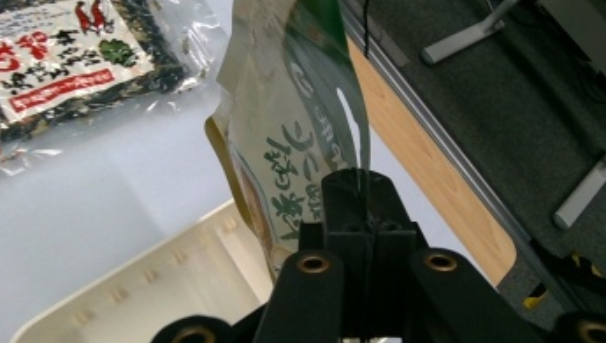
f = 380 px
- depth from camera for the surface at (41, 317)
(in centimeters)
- 23.7 cm
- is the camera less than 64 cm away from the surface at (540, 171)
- No
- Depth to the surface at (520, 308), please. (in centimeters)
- 117.2 cm
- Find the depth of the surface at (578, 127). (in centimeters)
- 156.9 cm
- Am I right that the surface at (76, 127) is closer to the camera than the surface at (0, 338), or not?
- No
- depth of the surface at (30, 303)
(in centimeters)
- 28.2 cm
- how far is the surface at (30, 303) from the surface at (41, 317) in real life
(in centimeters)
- 6.0 cm
